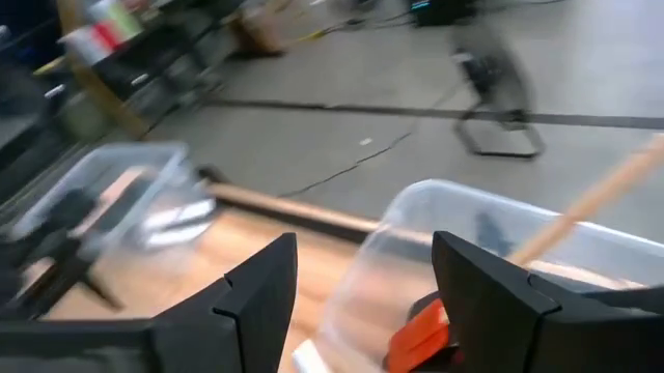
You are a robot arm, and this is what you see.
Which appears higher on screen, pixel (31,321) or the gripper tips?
the gripper tips

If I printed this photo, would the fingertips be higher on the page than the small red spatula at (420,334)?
yes

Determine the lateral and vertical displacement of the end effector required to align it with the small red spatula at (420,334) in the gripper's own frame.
6.6 centimeters to the right, 18.5 centimeters down

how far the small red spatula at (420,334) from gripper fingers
24.7 centimeters

